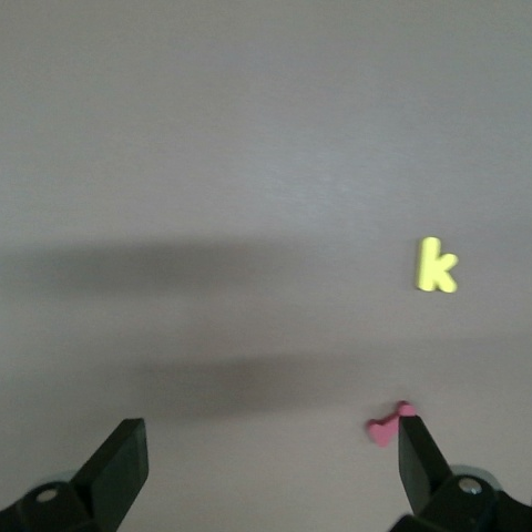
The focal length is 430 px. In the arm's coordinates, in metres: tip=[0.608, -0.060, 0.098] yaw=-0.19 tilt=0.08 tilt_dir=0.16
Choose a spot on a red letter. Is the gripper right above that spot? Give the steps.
Red letter: pixel (385, 428)
Going straight down, the gripper lands at: (269, 350)
Gap right in the picture ≈ 0.072 m
Gap up in the picture ≈ -0.052 m
Picture right, in the arm's axes = (cos(yaw), sin(yaw)) = (cos(-0.19), sin(-0.19)) = (0.982, -0.189)
Picture up, in the arm's axes = (-sin(yaw), cos(yaw)) = (0.189, 0.982)
Move = gap right · picture right + gap up · picture up = 0.072 · (0.982, -0.189) + (-0.052) · (0.189, 0.982) = (0.061, -0.065) m
Goal = tip + move = (0.608, -0.060) + (0.061, -0.065) = (0.669, -0.125) m
Length of the move = √(0.061² + (-0.065)²) = 0.089 m
Lined up (within 0.02 m)? 0.089 ≥ 0.02, so no
